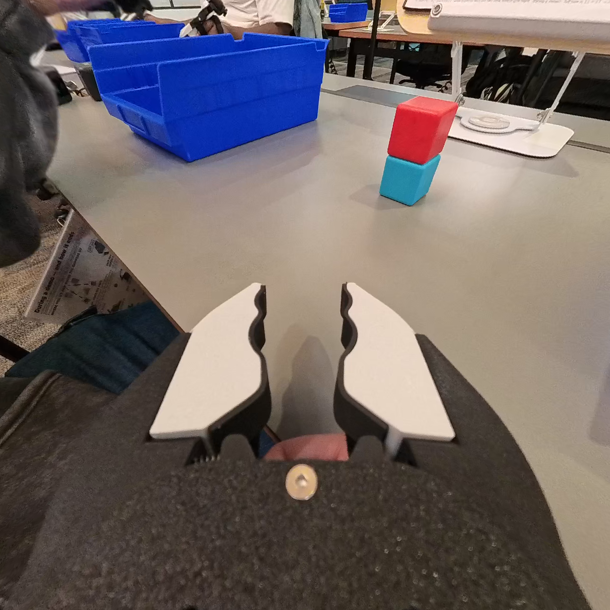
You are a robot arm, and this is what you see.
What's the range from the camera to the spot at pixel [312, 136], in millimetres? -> 417
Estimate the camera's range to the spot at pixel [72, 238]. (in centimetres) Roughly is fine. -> 53
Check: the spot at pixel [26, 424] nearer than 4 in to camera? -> nope
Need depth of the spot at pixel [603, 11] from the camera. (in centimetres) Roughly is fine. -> 25
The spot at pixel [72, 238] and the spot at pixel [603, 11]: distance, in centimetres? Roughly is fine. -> 83
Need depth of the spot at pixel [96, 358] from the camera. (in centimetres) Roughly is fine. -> 29
